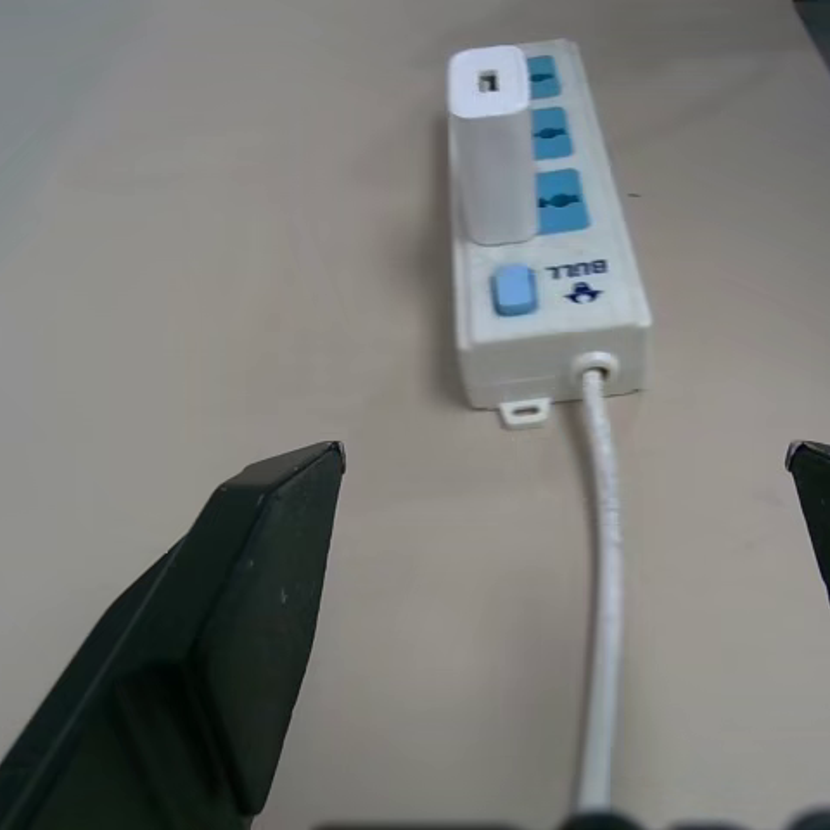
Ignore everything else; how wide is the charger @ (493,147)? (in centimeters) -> I'd estimate 2.4 cm.
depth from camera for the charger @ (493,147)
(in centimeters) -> Around 19.4 cm.
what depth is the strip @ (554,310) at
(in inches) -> Roughly 8.0 in.
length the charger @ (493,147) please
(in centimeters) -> I make the charger @ (493,147) about 5.8 cm.
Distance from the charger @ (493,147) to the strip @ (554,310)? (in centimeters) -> The distance is about 4.9 cm.
